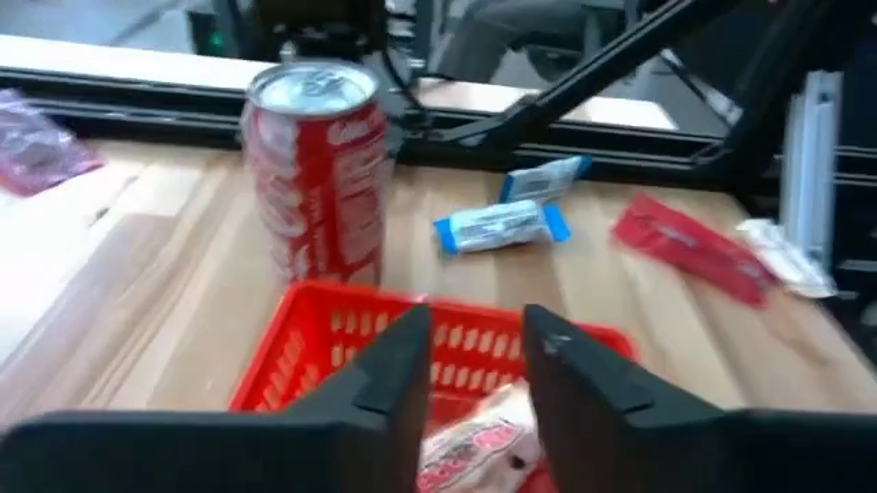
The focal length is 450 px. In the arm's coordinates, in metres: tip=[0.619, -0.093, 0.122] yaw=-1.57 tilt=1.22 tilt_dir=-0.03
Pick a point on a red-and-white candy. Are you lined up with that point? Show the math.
Red-and-white candy: at (472, 445)
Spot straight below the gripper: below the picture
Offset right in the picture ≈ 0.010 m
Offset up in the picture ≈ 0.016 m
Picture right, in the arm's axes = (cos(yaw), sin(yaw)) = (cos(-1.57), sin(-1.57)) = (0.001, -1.000)
Picture up, in the arm's axes = (-sin(yaw), cos(yaw)) = (1.000, 0.001)
Move = offset right × picture right + offset up × picture up = 0.010 × (0.001, -1.000) + 0.016 × (1.000, 0.001) = (0.016, -0.010) m
New position = tip + move = (0.619, -0.093) + (0.016, -0.010) = (0.635, -0.103) m
Distance to move = √(0.016² + (-0.010)²) = 0.019 m
Lined up (within 0.02 m)? 0.019 < 0.02, so yes
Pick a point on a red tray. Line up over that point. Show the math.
Red tray: at (322, 333)
Spot straight below the gripper: below the picture
Offset right in the picture ≈ -0.058 m
Offset up in the picture ≈ 0.061 m
Picture right, in the arm's axes = (cos(yaw), sin(yaw)) = (cos(-1.57), sin(-1.57)) = (0.001, -1.000)
Picture up, in the arm's axes = (-sin(yaw), cos(yaw)) = (1.000, 0.001)
Move = offset right × picture right + offset up × picture up = -0.058 × (0.001, -1.000) + 0.061 × (1.000, 0.001) = (0.061, 0.058) m
New position = tip + move = (0.619, -0.093) + (0.061, 0.058) = (0.680, -0.035) m
Distance to move = √(0.061² + 0.058²) = 0.084 m
Lined up to begin with (within 0.02 m)? 0.084 ≥ 0.02, so no
